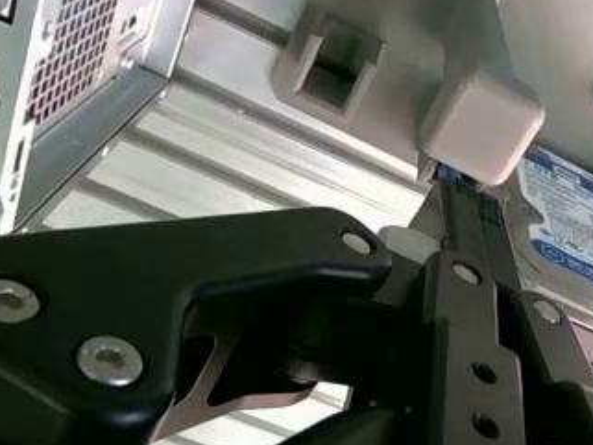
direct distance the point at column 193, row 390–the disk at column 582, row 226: 227 millimeters
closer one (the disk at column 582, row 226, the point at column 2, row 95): the point at column 2, row 95
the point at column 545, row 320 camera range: 118 millimeters
